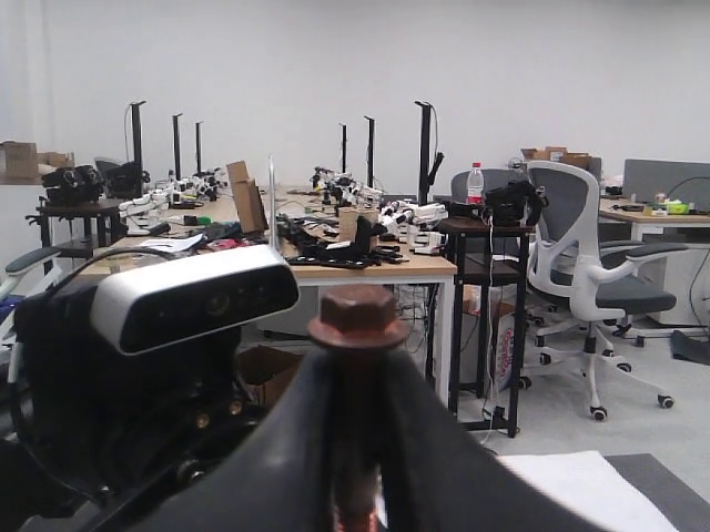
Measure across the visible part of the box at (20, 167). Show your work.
Actual size ≈ 27.7 cm
Endpoints: (20, 143), (20, 184)
Size in pixels = 184 - 143 = 41 px
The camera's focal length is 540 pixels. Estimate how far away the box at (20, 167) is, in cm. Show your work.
Distance from the camera = focal length · actual size / size in pixels = 540 · 27.7 / 41 = 364.8 cm
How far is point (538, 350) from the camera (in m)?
2.935
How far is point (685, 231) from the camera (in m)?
3.450
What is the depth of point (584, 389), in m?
2.617
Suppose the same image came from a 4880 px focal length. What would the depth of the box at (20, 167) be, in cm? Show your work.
Distance from the camera = focal length · actual size / size in pixels = 4880 · 27.7 / 41 = 3297.0 cm
